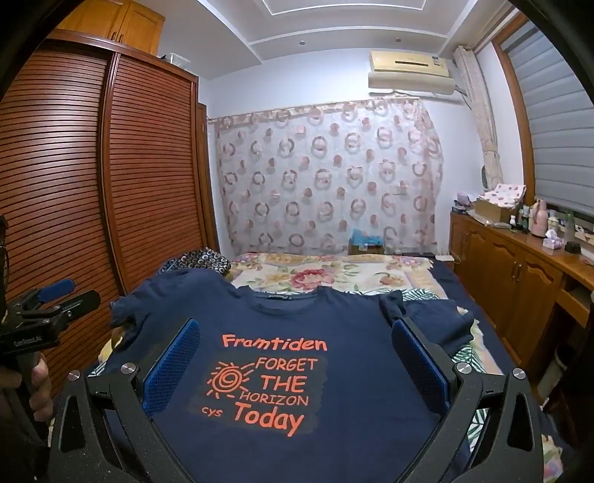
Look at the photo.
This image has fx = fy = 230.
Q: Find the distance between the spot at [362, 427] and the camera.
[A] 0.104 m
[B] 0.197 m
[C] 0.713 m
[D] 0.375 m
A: B
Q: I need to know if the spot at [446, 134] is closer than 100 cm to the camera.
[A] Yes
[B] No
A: B
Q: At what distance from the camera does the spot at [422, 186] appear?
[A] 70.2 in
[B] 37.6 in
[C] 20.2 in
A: A
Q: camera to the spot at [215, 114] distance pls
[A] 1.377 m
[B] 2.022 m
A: B
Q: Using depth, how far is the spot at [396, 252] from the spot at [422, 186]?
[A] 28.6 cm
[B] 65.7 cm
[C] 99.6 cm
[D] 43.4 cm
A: B
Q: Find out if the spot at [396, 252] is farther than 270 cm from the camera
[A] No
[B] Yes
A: A
